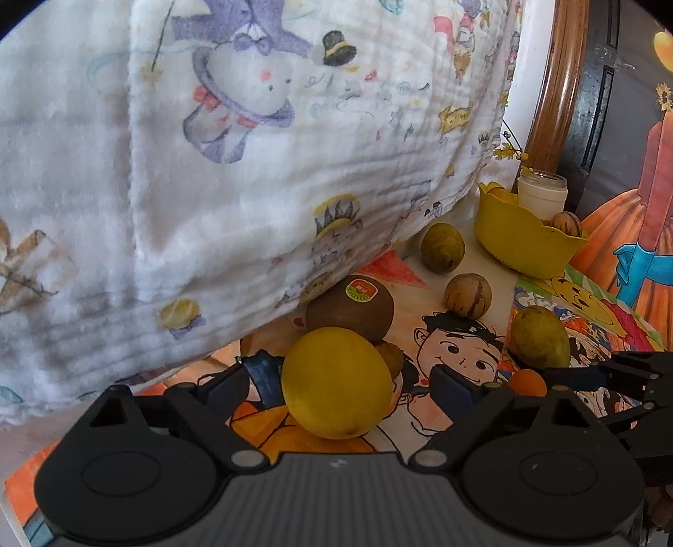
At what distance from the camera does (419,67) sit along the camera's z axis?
0.409 ft

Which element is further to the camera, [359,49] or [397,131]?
[397,131]

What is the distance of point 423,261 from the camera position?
1.179ft

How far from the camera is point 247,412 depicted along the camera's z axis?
0.504 ft

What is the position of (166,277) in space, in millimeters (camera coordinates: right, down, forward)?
(-52, -4, 83)

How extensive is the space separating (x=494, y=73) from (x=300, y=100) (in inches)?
13.52

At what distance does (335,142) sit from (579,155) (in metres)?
0.821

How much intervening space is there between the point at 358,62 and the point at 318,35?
0.079 ft

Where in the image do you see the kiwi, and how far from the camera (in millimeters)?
[351,309], 189 millimeters

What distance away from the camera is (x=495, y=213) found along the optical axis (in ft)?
1.321

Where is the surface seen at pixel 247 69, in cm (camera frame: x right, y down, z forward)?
(-2.6, -6.3, 6.9)

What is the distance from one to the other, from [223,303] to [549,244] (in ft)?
1.390

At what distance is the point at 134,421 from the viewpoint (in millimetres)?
66

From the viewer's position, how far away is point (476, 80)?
186mm

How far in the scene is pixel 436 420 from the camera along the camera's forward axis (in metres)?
0.181

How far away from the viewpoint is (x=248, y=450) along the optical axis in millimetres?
62

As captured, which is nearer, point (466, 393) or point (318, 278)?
point (466, 393)

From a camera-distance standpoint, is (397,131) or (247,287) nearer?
(247,287)

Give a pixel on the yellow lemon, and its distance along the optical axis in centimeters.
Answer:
(335,383), 13.7 centimeters
